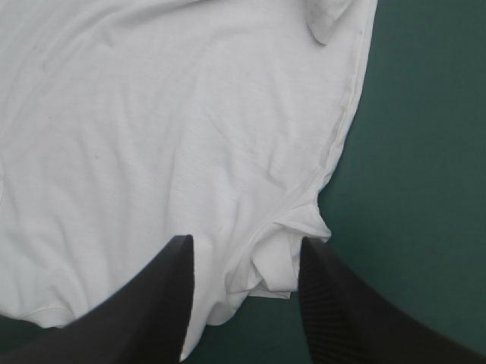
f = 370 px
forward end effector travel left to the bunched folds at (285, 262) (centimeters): 19
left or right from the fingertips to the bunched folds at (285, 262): right
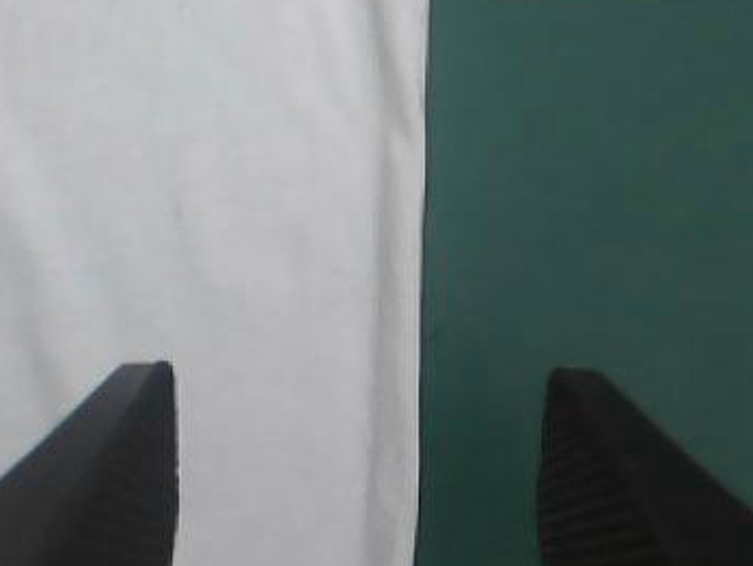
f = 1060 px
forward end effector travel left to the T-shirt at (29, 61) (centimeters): 26
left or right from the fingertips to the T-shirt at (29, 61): left
